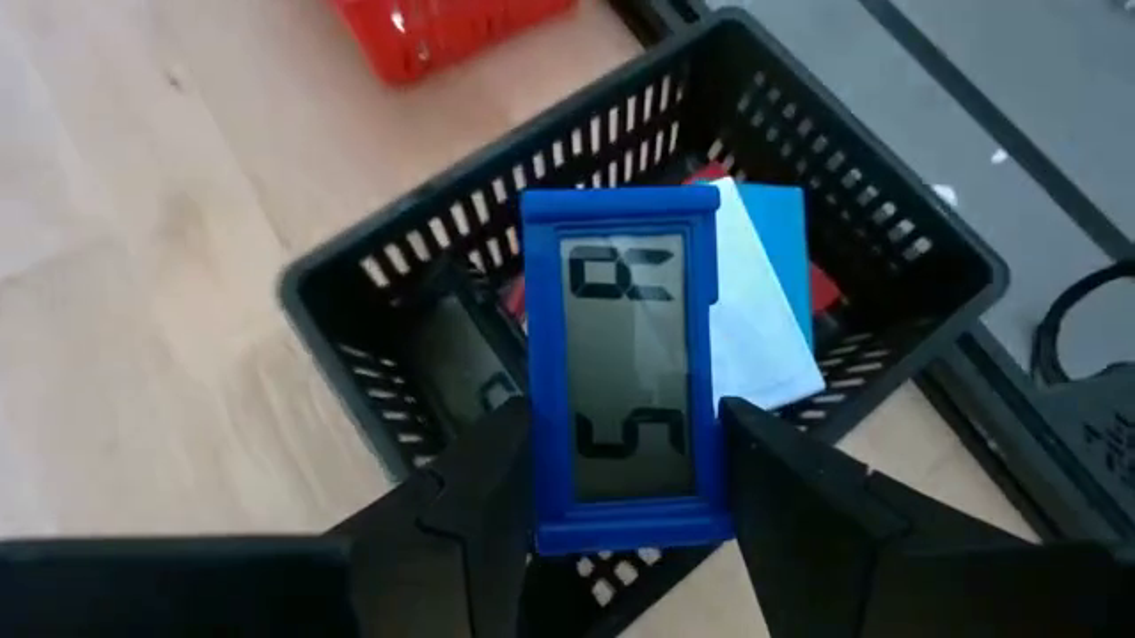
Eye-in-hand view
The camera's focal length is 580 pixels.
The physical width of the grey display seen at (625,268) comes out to 2.0 cm.
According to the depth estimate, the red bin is 19.6 cm from the camera.
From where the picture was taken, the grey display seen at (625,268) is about 9.8 cm away.
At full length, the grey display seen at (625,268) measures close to 4.5 cm.
